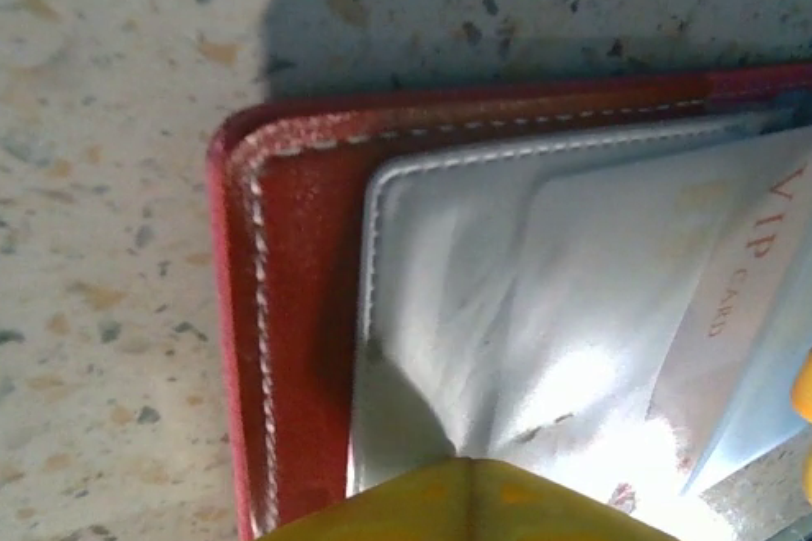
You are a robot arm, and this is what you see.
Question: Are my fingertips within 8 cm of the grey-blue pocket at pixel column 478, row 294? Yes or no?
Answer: yes

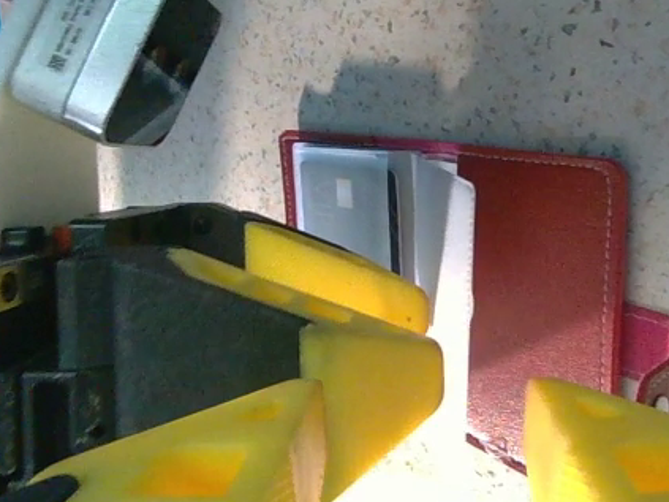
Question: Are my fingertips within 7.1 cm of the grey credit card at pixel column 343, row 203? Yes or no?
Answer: no

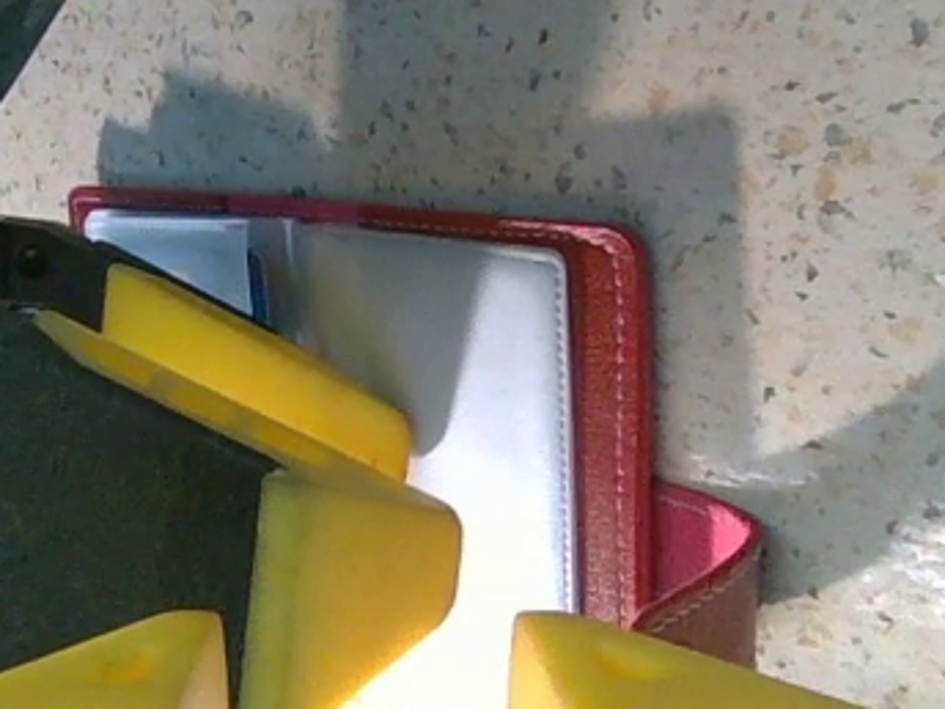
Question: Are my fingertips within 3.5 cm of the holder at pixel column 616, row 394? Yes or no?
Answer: no

